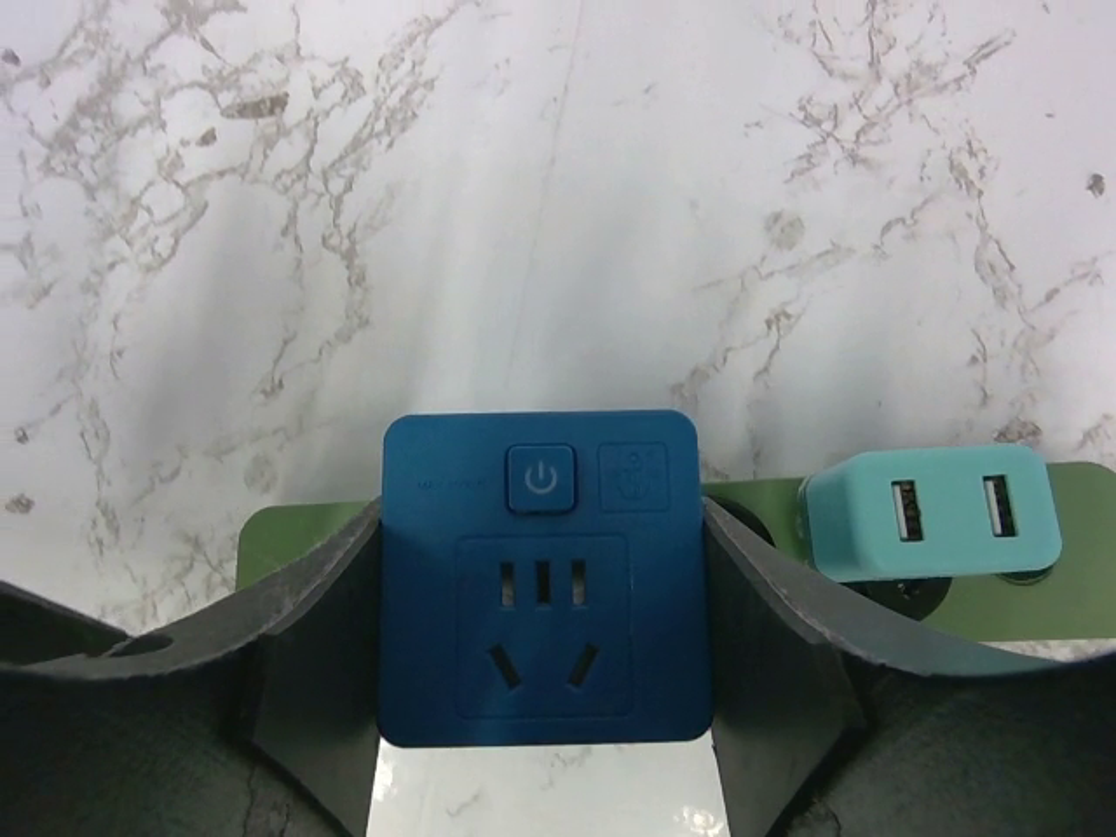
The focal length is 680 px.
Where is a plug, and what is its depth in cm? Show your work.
Location: (932, 513)
Edge pixels: (927, 448), (934, 575)
Size in the image = √((934 − 927)² + (575 − 448)²) = 127 px
True size ≈ 2.8 cm
Distance = focal length × true size / size in the image = 680 × 2.8 / 127 = 15.0 cm
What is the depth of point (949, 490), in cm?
14.9
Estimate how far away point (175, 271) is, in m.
0.246
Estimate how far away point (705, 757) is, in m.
0.210
